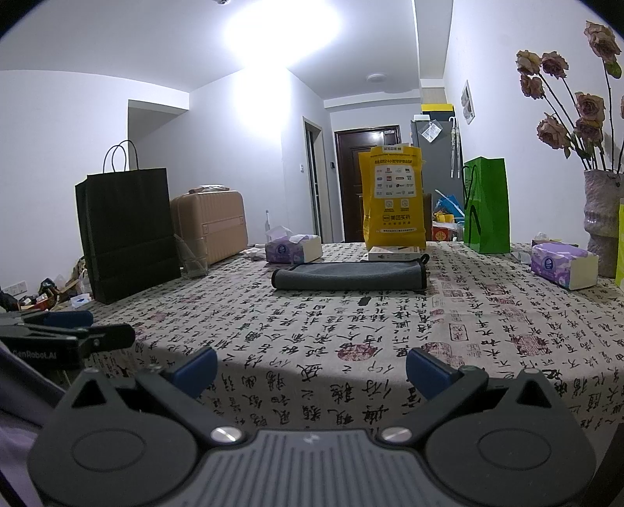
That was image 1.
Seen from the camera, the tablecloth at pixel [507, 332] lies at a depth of 30.0 centimeters.
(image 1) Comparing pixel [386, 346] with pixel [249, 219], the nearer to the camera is pixel [386, 346].
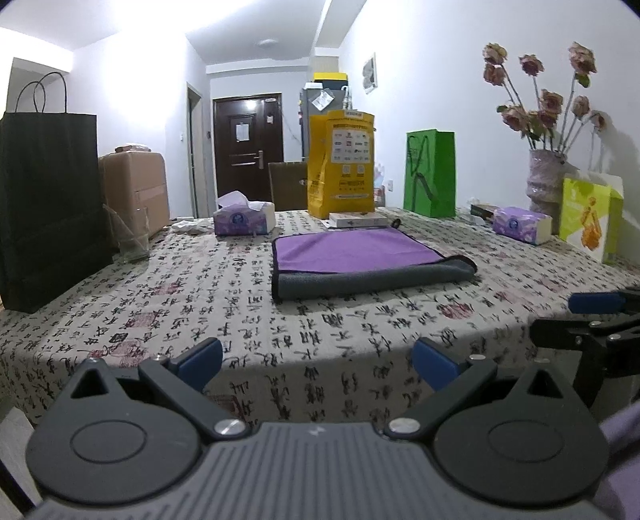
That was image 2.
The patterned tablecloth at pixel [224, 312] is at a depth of 33.6 centimeters.
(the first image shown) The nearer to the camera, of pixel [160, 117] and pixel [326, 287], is pixel [326, 287].
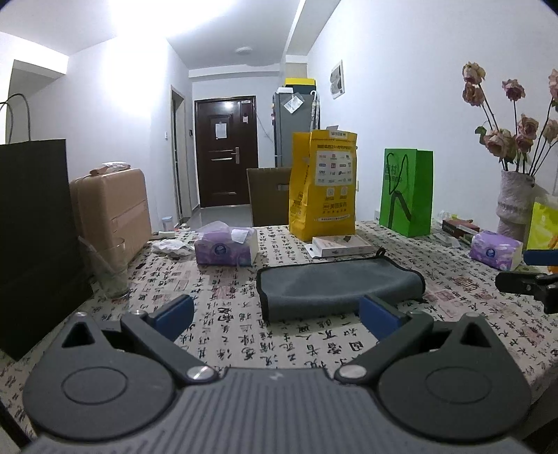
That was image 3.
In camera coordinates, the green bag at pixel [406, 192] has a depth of 72.1 centimeters.
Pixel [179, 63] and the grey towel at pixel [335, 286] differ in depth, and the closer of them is the grey towel at pixel [335, 286].
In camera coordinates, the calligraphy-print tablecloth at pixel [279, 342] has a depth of 33.6 centimeters.
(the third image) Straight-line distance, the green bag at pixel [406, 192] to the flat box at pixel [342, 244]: 29.5 centimeters.
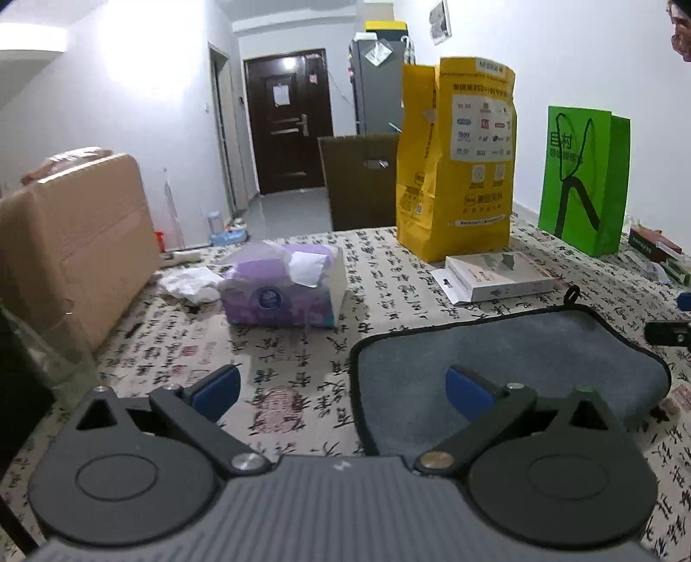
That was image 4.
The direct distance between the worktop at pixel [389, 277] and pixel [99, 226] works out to 41.8 centimeters.
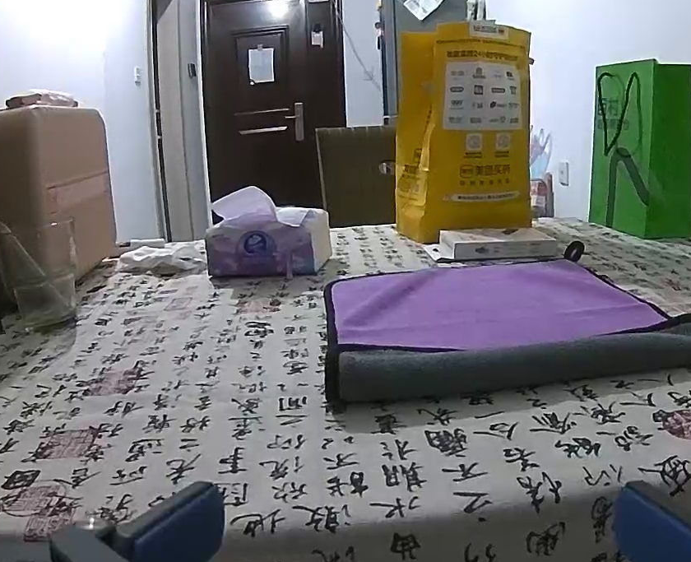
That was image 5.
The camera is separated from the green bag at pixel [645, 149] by 80.7 centimeters.
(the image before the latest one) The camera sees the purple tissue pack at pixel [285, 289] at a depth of 33.4 centimeters.
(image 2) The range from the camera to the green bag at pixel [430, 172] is 81.7 centimeters.
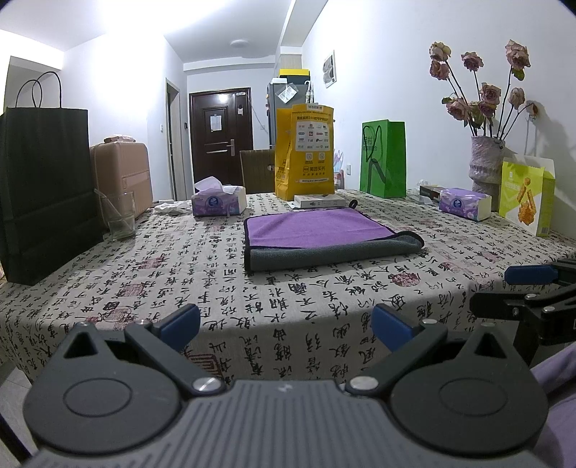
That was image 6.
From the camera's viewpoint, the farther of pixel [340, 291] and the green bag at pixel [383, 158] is the green bag at pixel [383, 158].
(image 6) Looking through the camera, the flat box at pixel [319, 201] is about 73.4 centimeters away.
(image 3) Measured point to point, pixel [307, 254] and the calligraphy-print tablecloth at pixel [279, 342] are 32.4 centimeters apart.
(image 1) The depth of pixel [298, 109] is 343.2 centimeters.
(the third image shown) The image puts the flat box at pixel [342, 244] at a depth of 62.8 centimeters.
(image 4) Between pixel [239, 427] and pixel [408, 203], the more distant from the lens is pixel [408, 203].
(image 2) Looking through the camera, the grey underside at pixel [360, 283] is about 37.3 centimeters away.
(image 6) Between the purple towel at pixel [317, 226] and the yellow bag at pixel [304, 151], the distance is 33.2 centimeters.
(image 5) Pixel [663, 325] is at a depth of 42.7 centimeters.
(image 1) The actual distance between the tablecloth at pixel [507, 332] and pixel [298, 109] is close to 396.8 centimeters.
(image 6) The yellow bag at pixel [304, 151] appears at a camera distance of 79.0 centimeters.
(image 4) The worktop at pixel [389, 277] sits 45.3 centimeters from the camera.
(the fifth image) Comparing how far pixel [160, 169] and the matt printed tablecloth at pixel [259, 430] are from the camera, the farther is pixel [160, 169].
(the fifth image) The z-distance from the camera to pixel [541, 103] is 243.4 centimeters.
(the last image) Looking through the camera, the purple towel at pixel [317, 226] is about 56.2 centimeters away.
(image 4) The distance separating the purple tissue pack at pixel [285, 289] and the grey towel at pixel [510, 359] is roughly 23.3 centimeters.
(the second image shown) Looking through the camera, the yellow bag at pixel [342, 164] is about 77.5 centimeters away.
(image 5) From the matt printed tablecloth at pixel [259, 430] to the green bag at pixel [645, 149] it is 72.2 centimeters.
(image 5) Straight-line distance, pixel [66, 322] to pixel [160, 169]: 359.3 centimeters.
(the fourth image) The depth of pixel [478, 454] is 6.1 centimeters.
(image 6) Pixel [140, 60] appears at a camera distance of 228.5 centimeters.
